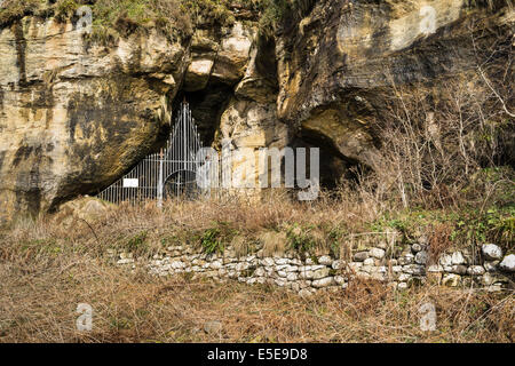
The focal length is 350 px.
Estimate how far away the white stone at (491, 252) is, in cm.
472.3
